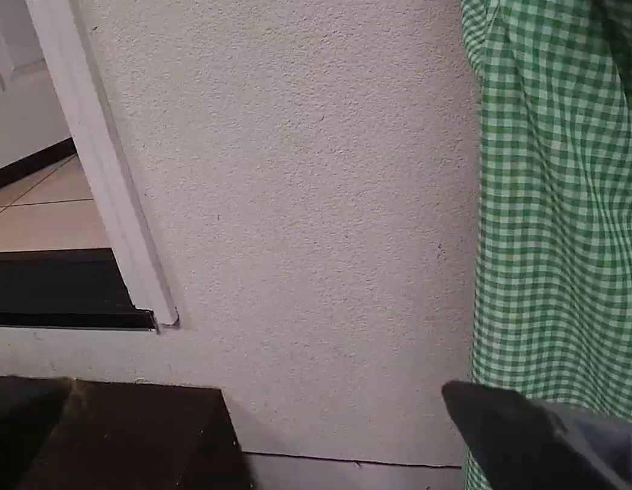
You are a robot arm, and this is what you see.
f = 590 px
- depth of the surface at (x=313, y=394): 81 cm
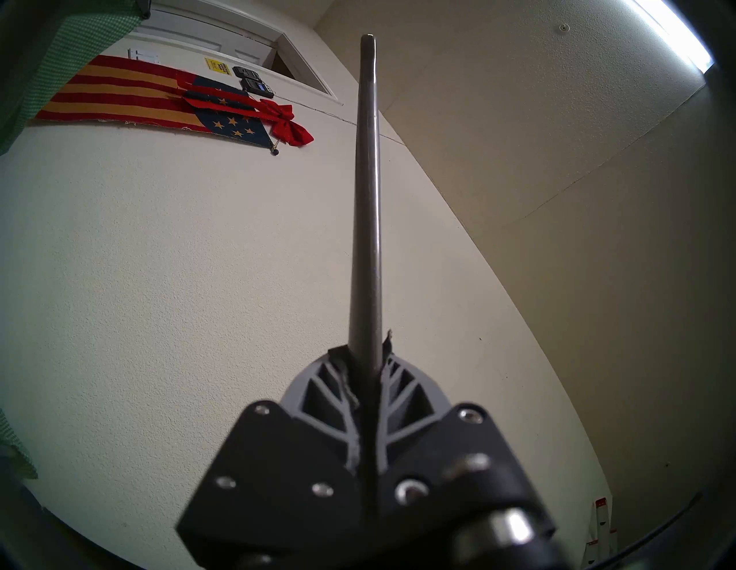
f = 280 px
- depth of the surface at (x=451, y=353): 101 cm
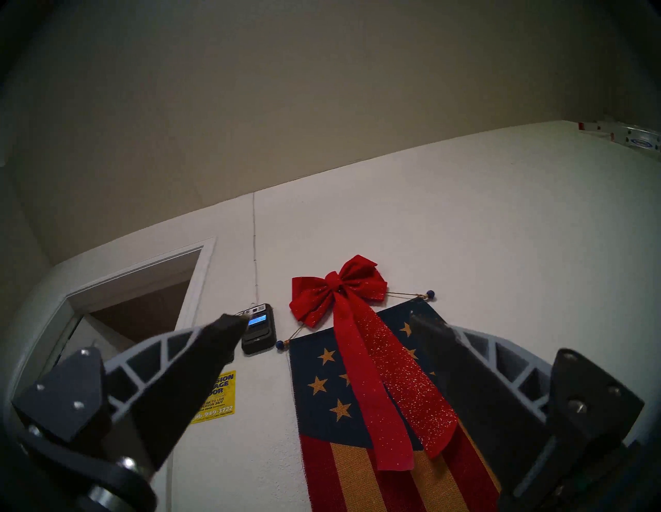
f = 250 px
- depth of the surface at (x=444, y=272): 65 cm
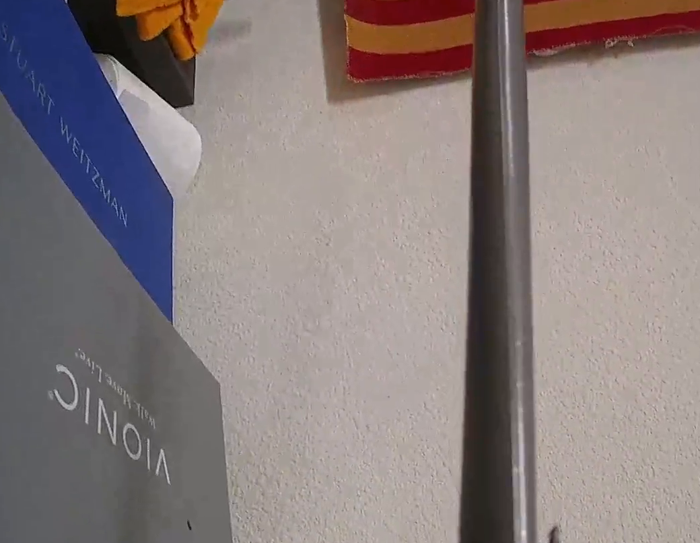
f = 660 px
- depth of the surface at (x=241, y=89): 72 cm
